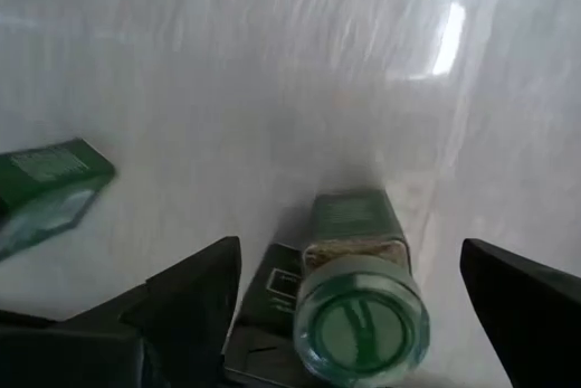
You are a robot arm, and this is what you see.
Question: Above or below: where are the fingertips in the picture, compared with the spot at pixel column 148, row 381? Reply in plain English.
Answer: In the picture, the fingertips are above the spot at pixel column 148, row 381.

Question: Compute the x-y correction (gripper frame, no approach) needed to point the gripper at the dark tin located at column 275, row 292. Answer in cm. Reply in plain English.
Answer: It's 3.1 centimeters left and 4.9 centimeters down.

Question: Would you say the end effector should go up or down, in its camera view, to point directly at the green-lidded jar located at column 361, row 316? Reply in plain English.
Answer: Down, in its own frame.

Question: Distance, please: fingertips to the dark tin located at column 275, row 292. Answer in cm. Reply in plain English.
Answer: Around 7.6 centimeters, I'd say.

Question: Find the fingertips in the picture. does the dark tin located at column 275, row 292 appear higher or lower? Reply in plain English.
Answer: In the picture, the dark tin located at column 275, row 292 appears lower than the fingertips.

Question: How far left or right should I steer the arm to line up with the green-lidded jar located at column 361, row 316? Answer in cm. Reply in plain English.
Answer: 0.2 centimeters right, more or less.

